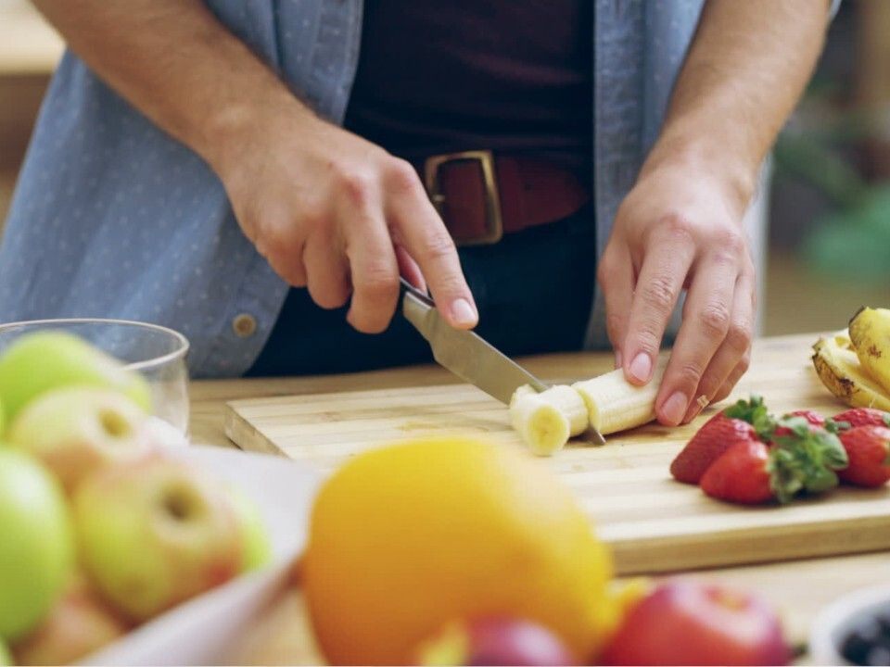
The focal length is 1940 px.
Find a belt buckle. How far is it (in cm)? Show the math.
Pixel: (489, 186)
Opposite edges: (443, 155), (500, 239)
Apparent span = sqrt((500 - 443)**2 + (239 - 155)**2) = 102 px
Actual span ~ 6.4 cm
Depth = focal length * actual span / apparent span = 1940 * 6.4 / 102 = 121.7 cm
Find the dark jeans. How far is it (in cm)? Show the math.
Pixel: (503, 295)
Opposite edges: (247, 373), (595, 270)
Apparent span = sqrt((595 - 247)**2 + (373 - 270)**2) = 363 px
Actual span ~ 24.0 cm
Depth = focal length * actual span / apparent span = 1940 * 24.0 / 363 = 128.3 cm
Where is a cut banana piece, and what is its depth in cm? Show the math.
Pixel: (620, 399)
Opposite edges: (587, 409), (660, 384)
Apparent span = sqrt((660 - 587)**2 + (409 - 384)**2) = 77 px
Actual span ~ 4.3 cm
Depth = focal length * actual span / apparent span = 1940 * 4.3 / 77 = 108.3 cm
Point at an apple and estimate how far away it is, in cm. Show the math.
Pixel: (155, 534)
Opposite edges: (75, 512), (240, 557)
Apparent span = sqrt((240 - 75)**2 + (557 - 512)**2) = 171 px
Actual span ~ 6.1 cm
Depth = focal length * actual span / apparent span = 1940 * 6.1 / 171 = 69.2 cm
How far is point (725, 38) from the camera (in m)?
1.253
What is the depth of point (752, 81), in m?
1.228
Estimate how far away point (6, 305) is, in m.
1.299
